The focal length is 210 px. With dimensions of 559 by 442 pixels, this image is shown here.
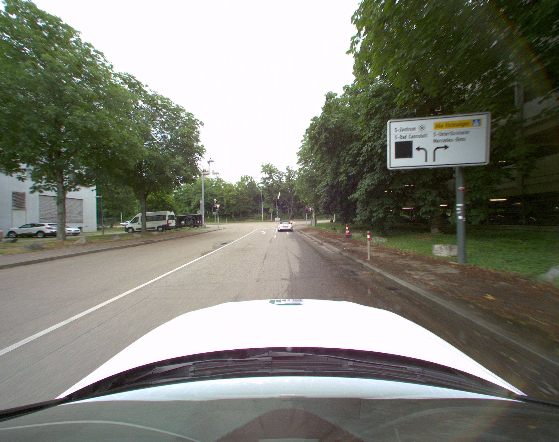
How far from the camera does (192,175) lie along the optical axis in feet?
63.7

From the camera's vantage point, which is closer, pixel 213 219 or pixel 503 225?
pixel 503 225

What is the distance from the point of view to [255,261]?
7.81 metres

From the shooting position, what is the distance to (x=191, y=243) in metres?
14.4

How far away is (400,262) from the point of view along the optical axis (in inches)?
255

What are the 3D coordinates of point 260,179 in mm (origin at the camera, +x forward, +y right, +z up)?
(63185, -6887, 12026)

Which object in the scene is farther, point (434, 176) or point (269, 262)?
point (434, 176)

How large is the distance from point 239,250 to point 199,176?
647 inches

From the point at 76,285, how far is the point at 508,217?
59.9 feet

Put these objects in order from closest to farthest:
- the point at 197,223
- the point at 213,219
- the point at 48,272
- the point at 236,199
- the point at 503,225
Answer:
the point at 48,272, the point at 503,225, the point at 197,223, the point at 236,199, the point at 213,219

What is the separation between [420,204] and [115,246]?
17.1 meters

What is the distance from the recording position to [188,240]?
17188mm

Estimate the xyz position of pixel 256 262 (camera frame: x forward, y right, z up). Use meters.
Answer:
(7.72, -0.97, -1.55)

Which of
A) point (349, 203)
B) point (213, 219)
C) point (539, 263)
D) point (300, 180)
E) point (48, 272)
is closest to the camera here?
point (539, 263)

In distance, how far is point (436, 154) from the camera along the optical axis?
18.1 feet

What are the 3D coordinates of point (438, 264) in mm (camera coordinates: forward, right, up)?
(5956, 4405, -1263)

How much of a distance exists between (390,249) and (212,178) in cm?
6932

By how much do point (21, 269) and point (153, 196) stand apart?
19.5m

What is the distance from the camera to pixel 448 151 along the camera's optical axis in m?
5.50

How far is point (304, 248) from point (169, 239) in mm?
12540

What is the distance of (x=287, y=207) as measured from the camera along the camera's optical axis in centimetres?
6538

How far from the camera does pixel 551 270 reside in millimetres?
4171

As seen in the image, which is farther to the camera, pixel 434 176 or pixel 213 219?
pixel 213 219
